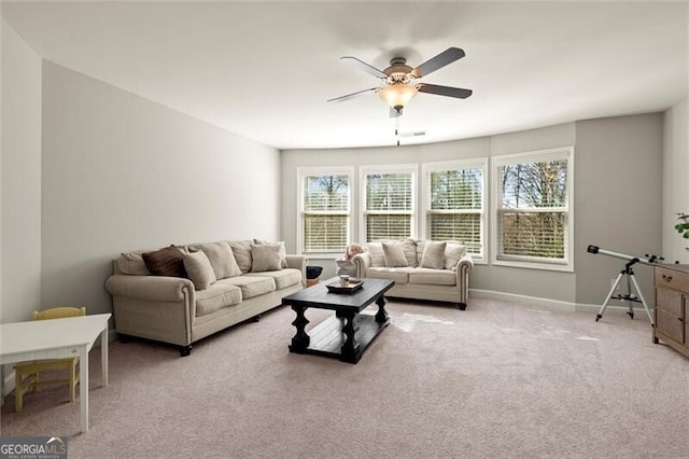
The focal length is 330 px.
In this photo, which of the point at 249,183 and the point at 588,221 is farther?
the point at 249,183

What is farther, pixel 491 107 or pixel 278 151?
pixel 278 151

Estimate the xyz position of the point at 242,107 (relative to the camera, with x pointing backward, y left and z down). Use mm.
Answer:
(-4121, 1264, -1519)

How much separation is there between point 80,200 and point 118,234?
1.70 ft

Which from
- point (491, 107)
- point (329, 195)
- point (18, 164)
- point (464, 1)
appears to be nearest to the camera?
point (464, 1)

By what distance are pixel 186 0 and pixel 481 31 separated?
2.06m

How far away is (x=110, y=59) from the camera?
115 inches

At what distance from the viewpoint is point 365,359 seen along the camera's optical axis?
3031 millimetres

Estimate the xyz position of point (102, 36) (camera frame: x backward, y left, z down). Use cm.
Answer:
(-254, 185, -148)

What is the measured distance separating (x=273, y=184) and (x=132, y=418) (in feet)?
15.7

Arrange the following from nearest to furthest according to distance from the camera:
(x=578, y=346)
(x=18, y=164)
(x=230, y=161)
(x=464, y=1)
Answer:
(x=464, y=1), (x=18, y=164), (x=578, y=346), (x=230, y=161)

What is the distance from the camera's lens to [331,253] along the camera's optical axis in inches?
257

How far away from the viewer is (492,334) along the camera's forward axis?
12.2ft

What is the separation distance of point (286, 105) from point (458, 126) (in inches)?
100

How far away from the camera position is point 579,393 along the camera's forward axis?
2422mm

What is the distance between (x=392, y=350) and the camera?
3.23 metres

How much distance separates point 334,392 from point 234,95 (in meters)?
3.22

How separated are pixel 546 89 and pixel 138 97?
14.9 ft

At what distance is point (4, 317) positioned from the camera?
2.47m

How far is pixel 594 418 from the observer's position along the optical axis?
2.12 meters

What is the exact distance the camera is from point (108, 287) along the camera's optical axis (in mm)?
3391

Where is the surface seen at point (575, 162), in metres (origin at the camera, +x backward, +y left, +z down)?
(-4.66, -3.25, -0.95)
